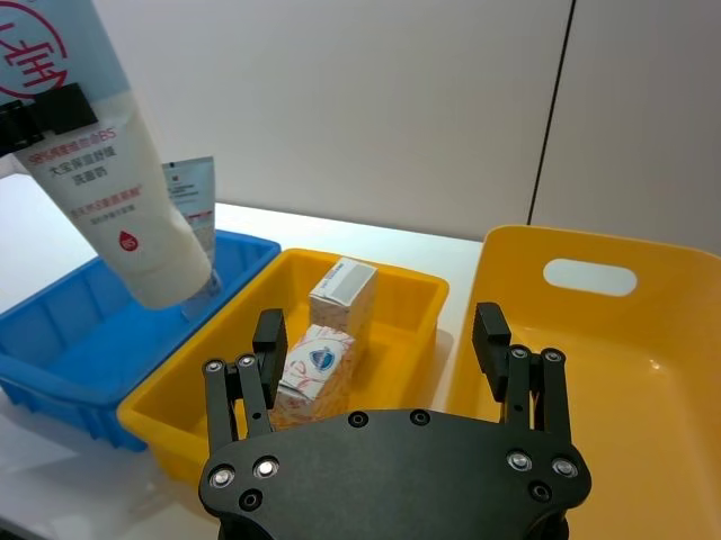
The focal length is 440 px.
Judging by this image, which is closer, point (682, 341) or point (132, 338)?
point (682, 341)

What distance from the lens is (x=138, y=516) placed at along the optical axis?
0.313 meters

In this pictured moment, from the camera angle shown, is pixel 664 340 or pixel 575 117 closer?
pixel 664 340

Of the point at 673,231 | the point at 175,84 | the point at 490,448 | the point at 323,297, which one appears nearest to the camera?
the point at 490,448

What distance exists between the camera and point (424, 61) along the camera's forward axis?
1.691 feet

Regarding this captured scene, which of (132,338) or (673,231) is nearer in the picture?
(132,338)

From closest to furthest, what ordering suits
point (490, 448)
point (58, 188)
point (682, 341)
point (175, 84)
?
point (490, 448) < point (58, 188) < point (682, 341) < point (175, 84)

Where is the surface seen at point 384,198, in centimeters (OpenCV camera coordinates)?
(3.2, -10.1, 64.1)

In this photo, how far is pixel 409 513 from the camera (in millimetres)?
96

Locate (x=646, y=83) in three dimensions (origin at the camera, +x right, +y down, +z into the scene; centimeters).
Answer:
(29.3, -19.1, 45.3)

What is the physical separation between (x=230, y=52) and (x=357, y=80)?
0.586 feet

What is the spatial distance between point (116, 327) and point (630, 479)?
1.633 ft

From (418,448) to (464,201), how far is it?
0.528 metres

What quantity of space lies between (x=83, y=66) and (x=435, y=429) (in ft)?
0.692

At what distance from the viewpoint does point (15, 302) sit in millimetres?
521

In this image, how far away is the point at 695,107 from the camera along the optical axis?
1.478 ft

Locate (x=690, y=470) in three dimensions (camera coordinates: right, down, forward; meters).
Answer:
(0.246, 0.152, 0.330)

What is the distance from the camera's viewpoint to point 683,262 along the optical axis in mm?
380

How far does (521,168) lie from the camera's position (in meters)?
0.552

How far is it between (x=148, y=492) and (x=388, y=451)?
0.299 meters

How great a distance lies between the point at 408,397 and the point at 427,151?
13.73 inches

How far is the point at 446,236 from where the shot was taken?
0.645 metres

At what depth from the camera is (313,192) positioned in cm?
67.6
